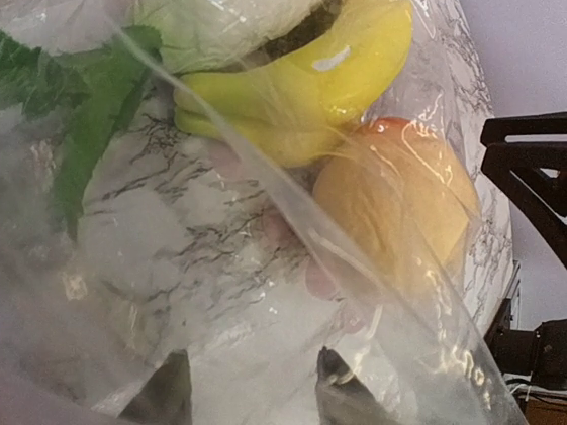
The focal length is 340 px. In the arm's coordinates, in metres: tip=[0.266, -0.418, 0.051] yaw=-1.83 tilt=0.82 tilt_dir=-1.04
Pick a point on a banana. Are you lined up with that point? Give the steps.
Banana: at (291, 102)
Going straight down, the gripper lands at: (190, 335)
Offset right in the picture ≈ 0.016 m
Offset up in the picture ≈ 0.084 m
Picture right, in the arm's axes = (cos(yaw), sin(yaw)) = (cos(-1.83), sin(-1.83)) = (-0.256, -0.967)
Picture up, in the arm's axes = (-sin(yaw), cos(yaw)) = (0.967, -0.256)
Move = offset right · picture right + offset up · picture up = 0.016 · (-0.256, -0.967) + 0.084 · (0.967, -0.256) = (0.077, -0.037) m
Goal = tip + move = (0.266, -0.418) + (0.077, -0.037) = (0.343, -0.455) m
Length of the move = √(0.077² + (-0.037)²) = 0.085 m
Lined up (within 0.02 m)? 0.085 ≥ 0.02, so no
